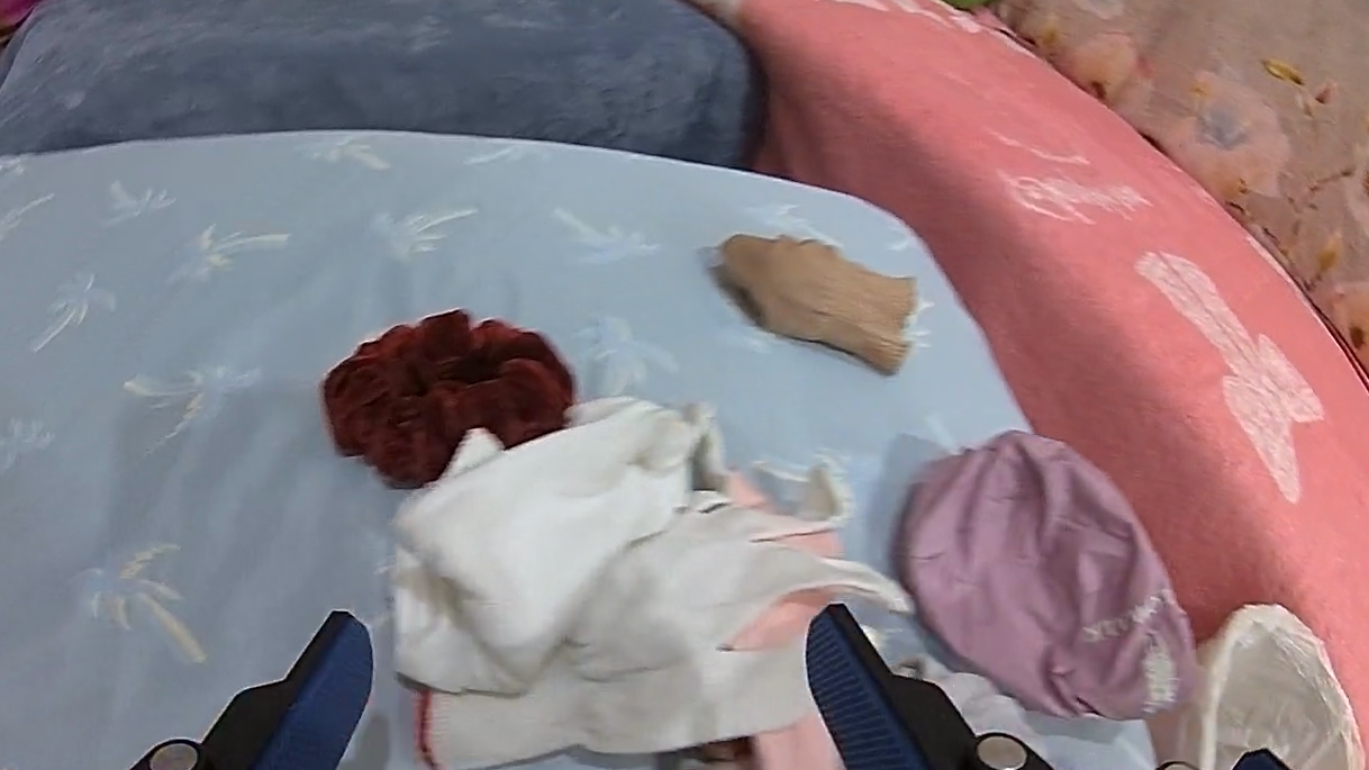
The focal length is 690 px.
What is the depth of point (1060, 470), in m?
0.217
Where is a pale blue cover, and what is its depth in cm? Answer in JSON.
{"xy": [60, 506], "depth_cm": 19.2}
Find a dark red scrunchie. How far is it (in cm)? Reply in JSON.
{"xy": [404, 400], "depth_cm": 22.3}
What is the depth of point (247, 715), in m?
0.079
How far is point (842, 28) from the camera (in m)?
0.534
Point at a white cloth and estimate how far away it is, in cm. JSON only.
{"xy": [578, 592], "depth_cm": 18.1}
